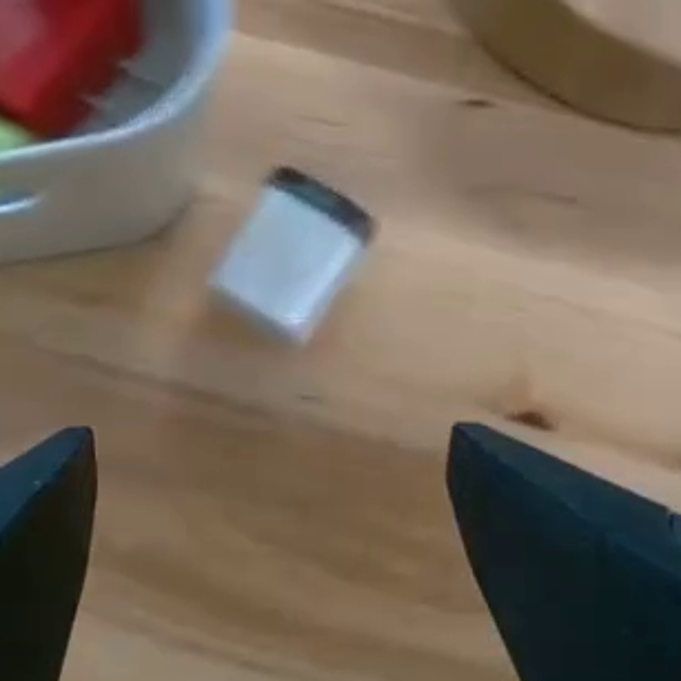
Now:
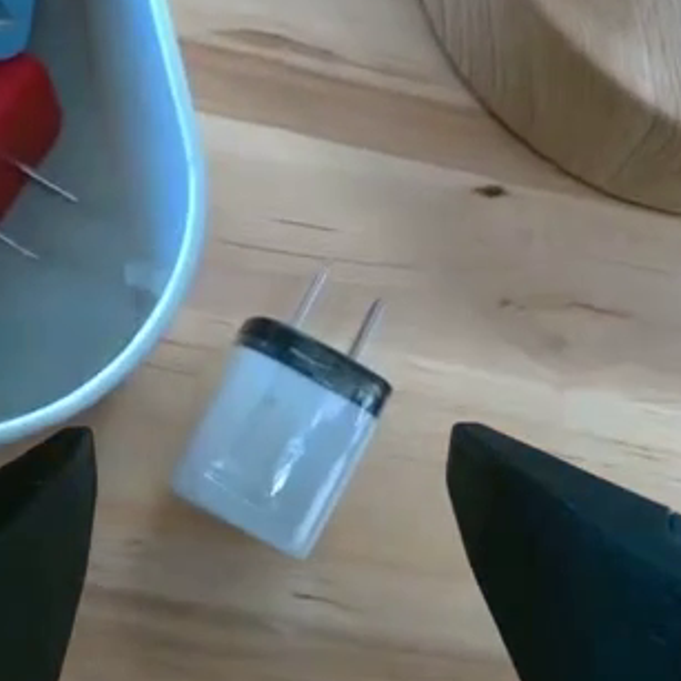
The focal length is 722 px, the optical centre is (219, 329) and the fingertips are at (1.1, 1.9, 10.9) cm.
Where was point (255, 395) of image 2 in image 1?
[271, 215]
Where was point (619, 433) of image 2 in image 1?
[574, 299]
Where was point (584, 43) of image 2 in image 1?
out of view
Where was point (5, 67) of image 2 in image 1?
out of view
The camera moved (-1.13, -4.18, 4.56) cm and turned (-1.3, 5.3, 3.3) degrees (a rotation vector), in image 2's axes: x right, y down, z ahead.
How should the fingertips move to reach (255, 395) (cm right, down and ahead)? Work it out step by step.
Match in image 1: (271, 215)
Lens distortion: small
With the camera's turn undone = (271, 215) rotated by (1.3, -5.3, -3.3) degrees = (197, 197)
Parallax in y = 197 - 395 = -198 px
Pixels from centre = 197 - 329 = -132 px
Depth = (focal length * move down - pixels from centre * move ahead) / parallax = (722 * (-4.18) - (-132) * 4.56) / (-198) = (-3017.96 - (-601.92)) / (-198) = -2416.04 / (-198) = 12.2 cm
Right of the camera = (x - centre x) * depth / focal length = (255 - 219) * 12.2 / 722 = 0.6 cm
Down from the camera = (y - centre y) * depth / focal length = (395 - 329) * 12.2 / 722 = 1.1 cm
From the fingertips = (right, down, depth) - fingertips = (0.6, 1.1, 12.2) - (1.1, 1.9, 10.9) = (-0.5, -0.8, 1.3) cm
If I closed now, would that point be between the fingertips? maybe
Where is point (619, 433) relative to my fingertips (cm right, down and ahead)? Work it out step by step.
Match in image 1: (574, 299)
Lens distortion: small
With the camera's turn undone = (574, 299) rotated by (1.3, -5.3, -3.3) degrees = (492, 266)
Parallax in y = 266 - 433 = -167 px
Pixels from centre = 266 - 329 = -63 px
Depth = (focal length * move down - pixels from centre * move ahead) / parallax = (722 * (-4.18) - (-63) * 4.56) / (-167) = (-3017.96 - (-287.28)) / (-167) = -2730.68 / (-167) = 16.4 cm
Right of the camera = (x - centre x) * depth / focal length = (619 - 219) * 16.4 / 722 = 9.1 cm
Down from the camera = (y - centre y) * depth / focal length = (433 - 329) * 16.4 / 722 = 2.4 cm
From the fingertips = (right, down, depth) - fingertips = (9.1, 2.4, 16.4) - (1.1, 1.9, 10.9) = (8.0, 0.5, 5.5) cm
If I closed now, would that point be between the fingertips? no
